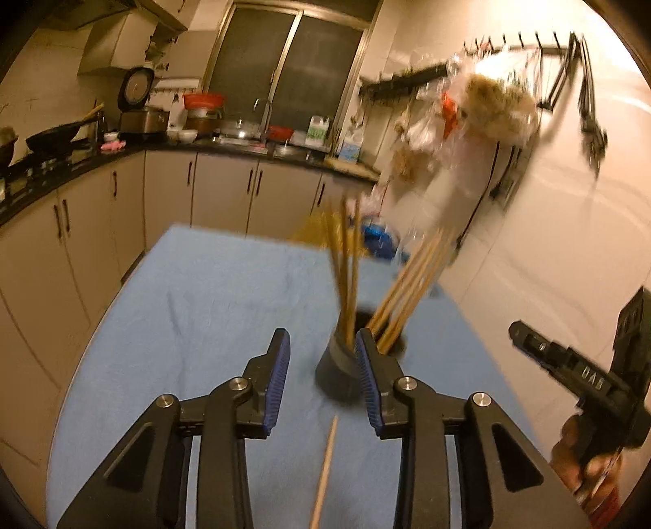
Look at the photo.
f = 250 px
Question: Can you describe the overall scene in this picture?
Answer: This is a kitchen seen in a wide, curved view, with pale cabinets under a dark counter and a window above the sink. In the middle is a table covered in blue, where thin wooden sticks stand in a dark container. Black gripper jaws reach in from the bottom, and a hand holds a black device at the right.

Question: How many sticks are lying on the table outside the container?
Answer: There is one stick lying on the table.

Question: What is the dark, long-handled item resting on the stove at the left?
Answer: A frying pan

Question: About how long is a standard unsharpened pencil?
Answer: A standard unsharpened pencil is about 19 centimetres long.

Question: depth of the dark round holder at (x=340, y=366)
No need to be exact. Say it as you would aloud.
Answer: Two hundred fifty-five millimetres

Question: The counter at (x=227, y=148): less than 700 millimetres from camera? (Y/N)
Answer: N

